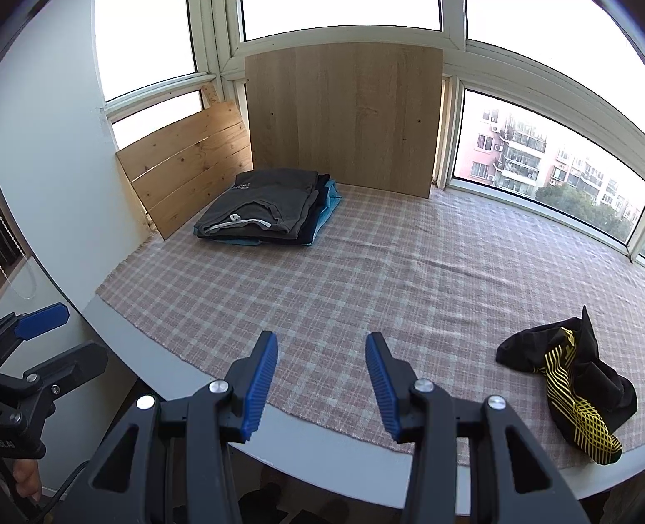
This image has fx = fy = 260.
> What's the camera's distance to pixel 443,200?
645 millimetres
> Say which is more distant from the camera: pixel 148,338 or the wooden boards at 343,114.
the wooden boards at 343,114
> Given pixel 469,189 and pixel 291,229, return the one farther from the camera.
pixel 469,189
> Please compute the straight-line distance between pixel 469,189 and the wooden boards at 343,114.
431 millimetres
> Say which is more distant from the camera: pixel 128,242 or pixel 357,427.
pixel 128,242
